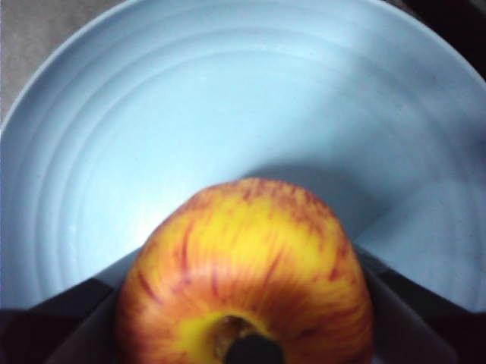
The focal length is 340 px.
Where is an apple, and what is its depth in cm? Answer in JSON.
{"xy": [243, 265], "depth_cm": 7.2}
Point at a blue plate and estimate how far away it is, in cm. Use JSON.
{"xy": [227, 98], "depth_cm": 13.6}
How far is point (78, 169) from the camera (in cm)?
13.8
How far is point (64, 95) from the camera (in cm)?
12.5
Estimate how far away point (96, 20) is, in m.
0.114
